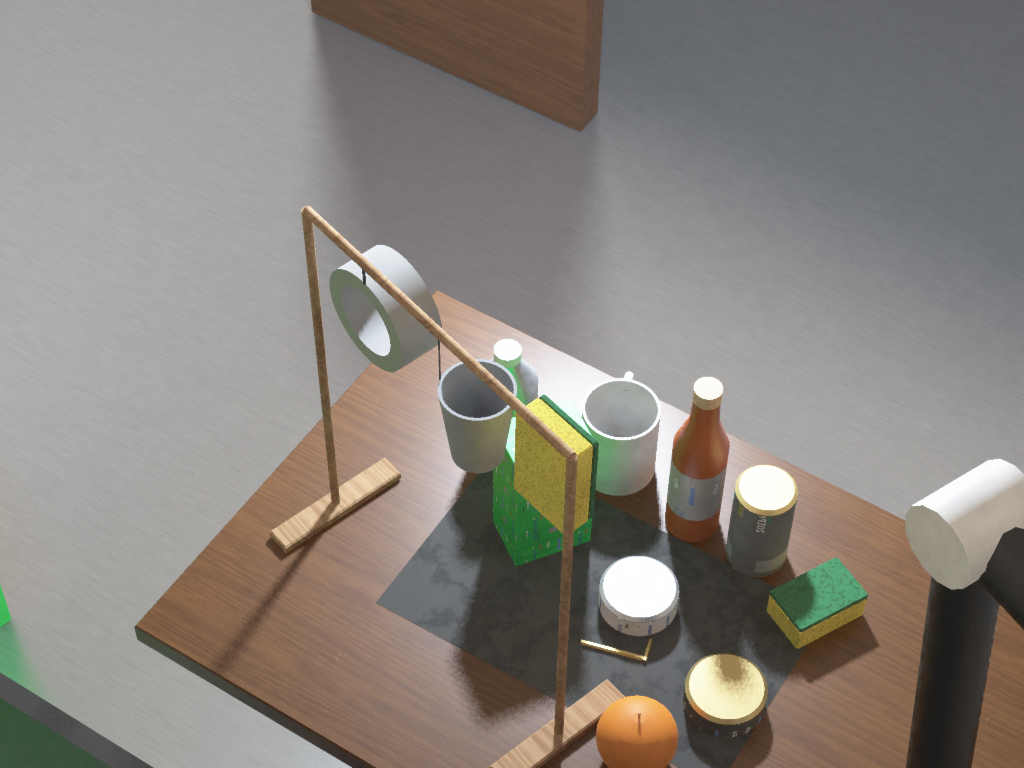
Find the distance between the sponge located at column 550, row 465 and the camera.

Approximately 1.78 metres

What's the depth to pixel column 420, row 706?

Approximately 2.13 metres

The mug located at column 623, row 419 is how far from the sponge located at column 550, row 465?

Approximately 0.56 metres

